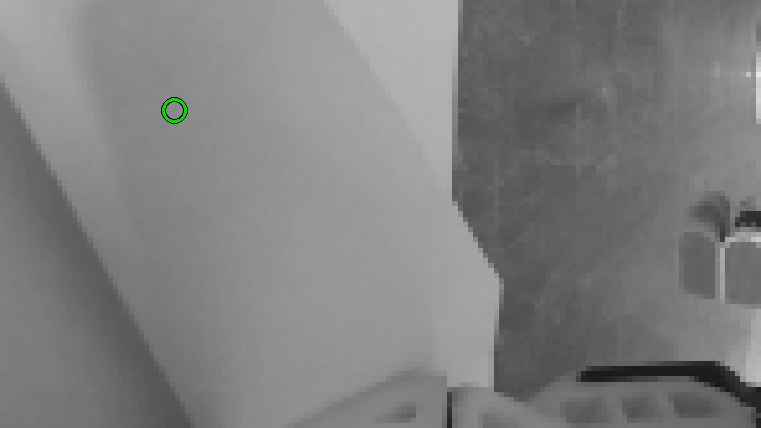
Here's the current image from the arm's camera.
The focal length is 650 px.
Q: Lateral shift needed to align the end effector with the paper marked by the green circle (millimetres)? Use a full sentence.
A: Measured sideways from the fingers, the position of the paper marked by the green circle is 27mm left.
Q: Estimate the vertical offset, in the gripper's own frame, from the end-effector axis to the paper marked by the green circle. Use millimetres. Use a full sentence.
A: The up/down offset of the paper marked by the green circle from the tool axis, in the gripper's own frame, is 51mm up.
